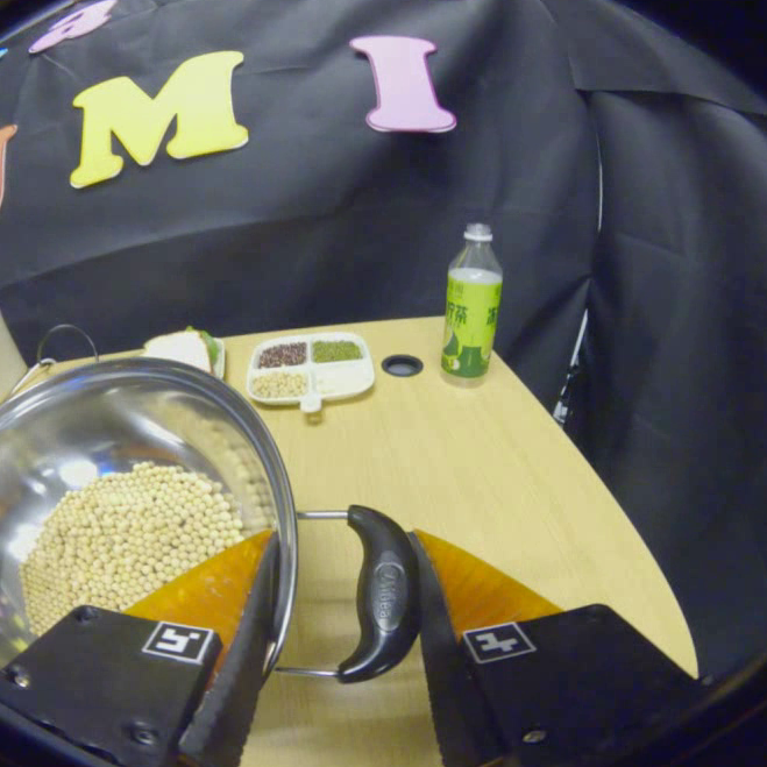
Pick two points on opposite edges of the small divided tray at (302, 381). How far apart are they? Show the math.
True size ≈ 15.9 cm
Edges: (247, 381), (373, 365)
Size in the image = √((373 − 247)² + (381 − 365)²) = 127 px
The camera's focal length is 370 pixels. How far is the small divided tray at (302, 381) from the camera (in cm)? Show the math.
Distance from the camera = focal length × true size / size in the image = 370 × 15.9 / 127 = 46.3 cm
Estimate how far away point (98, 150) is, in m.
0.445
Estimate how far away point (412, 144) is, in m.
0.532
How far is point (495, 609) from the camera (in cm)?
7.6
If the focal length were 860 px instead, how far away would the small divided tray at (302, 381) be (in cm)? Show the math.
Distance from the camera = focal length × true size / size in the image = 860 × 15.9 / 127 = 107.7 cm
